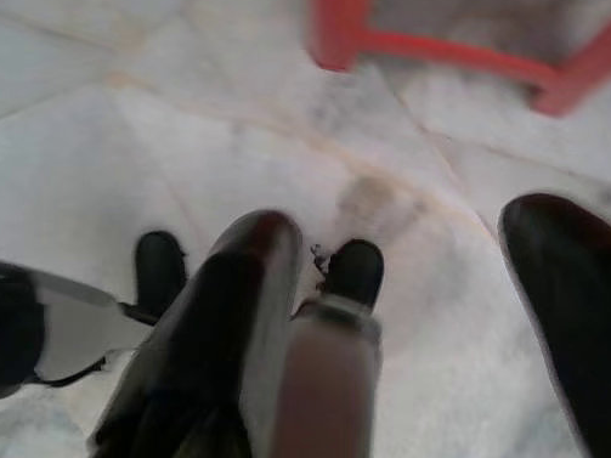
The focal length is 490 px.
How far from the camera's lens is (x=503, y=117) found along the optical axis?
0.610 m

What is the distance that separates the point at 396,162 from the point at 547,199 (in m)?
0.558

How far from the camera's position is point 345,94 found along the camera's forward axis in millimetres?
638

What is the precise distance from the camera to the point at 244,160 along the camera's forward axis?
2.177 feet

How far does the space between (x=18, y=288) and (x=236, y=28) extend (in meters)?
0.433

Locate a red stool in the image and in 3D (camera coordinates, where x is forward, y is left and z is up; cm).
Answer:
[348,18], at (44.5, -3.9, 19.2)

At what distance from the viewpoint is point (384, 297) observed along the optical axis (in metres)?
0.657

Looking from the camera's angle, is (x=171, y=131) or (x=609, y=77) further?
(x=171, y=131)

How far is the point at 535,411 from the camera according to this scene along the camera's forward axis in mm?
638

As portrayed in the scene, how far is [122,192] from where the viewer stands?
2.249 feet

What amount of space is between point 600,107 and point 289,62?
0.400m

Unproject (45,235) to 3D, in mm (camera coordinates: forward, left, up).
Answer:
(705, 360, -8)

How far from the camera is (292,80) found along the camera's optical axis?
64.4cm

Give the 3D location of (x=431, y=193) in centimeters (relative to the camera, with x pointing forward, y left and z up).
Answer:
(63.6, -16.6, 4.6)

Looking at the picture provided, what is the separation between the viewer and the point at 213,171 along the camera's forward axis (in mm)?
670

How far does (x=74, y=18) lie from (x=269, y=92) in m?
0.278

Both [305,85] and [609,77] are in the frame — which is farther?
[305,85]
